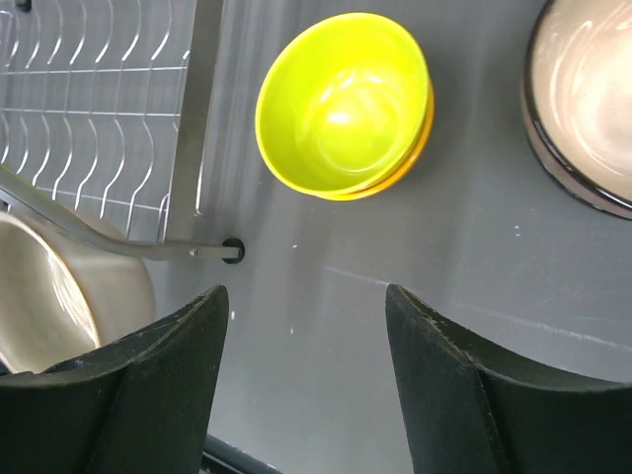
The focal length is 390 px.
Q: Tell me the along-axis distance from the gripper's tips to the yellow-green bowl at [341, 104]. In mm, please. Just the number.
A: 178
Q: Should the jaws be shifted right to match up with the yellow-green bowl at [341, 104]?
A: yes
